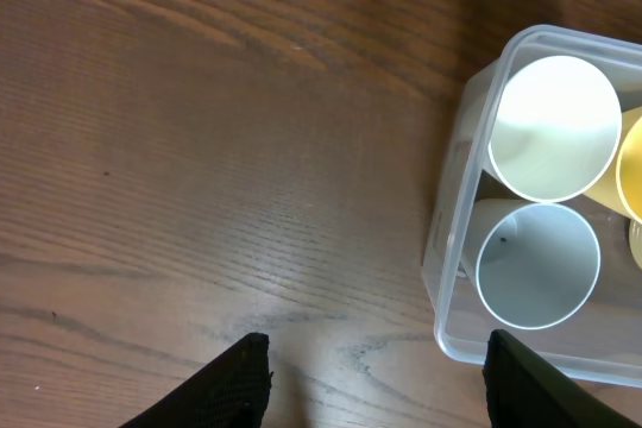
Q1. If the end effector travels 40 centimeters straight along where it's pointed, does it stop short of the container at (634, 342)? Write 1 for yes and 0 for no.
A1. 0

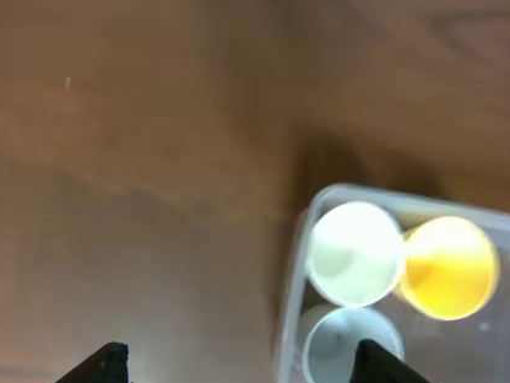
Q2. If the end effector travels 40 centimeters straight along where it's pointed, does it stop short of the yellow cup at (445, 286)? Write 1 for yes and 0 for no.
A2. 0

